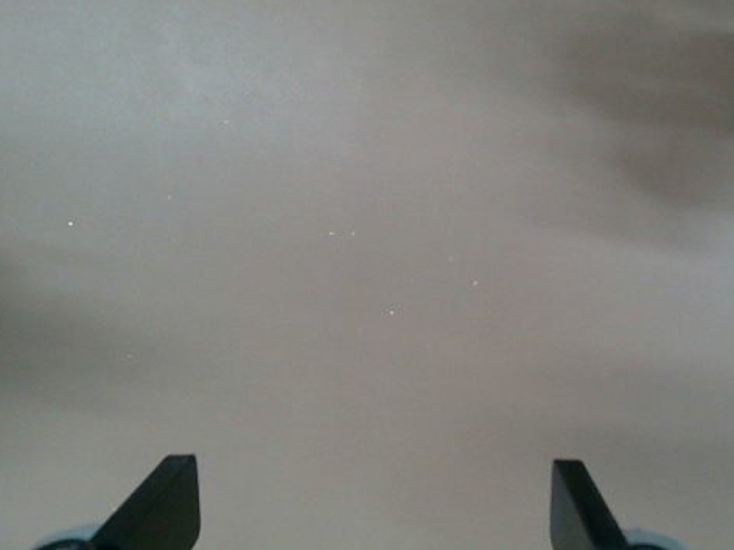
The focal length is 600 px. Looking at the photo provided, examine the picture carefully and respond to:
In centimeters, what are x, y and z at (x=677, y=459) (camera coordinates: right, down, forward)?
(31.5, 18.8, 59.0)

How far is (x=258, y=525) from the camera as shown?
25.63 inches

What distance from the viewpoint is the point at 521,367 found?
596mm

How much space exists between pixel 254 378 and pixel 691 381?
441 millimetres

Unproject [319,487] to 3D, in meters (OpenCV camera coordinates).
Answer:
(-0.048, 0.220, 0.637)

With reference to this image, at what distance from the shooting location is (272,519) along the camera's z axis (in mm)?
648

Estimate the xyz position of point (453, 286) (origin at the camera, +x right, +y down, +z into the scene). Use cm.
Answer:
(8.6, 1.1, 59.3)

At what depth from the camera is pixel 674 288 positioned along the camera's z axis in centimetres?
56.8

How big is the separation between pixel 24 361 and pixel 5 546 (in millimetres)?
207

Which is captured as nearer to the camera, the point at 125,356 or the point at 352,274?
the point at 352,274

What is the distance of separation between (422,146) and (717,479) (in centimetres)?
45.1

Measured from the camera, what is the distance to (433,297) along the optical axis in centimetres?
59.6

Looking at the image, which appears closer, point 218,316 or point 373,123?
point 373,123

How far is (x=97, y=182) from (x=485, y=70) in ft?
1.309

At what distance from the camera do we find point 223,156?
23.68 inches

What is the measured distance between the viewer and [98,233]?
0.627m

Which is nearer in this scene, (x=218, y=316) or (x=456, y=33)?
(x=456, y=33)

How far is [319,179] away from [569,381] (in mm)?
320

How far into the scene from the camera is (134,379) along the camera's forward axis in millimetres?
644

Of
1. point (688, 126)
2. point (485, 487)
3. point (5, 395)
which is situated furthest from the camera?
point (5, 395)

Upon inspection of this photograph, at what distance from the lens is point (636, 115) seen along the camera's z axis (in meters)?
0.550

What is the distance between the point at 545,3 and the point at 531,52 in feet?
0.152

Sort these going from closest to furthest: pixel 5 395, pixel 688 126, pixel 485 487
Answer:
pixel 688 126 → pixel 485 487 → pixel 5 395
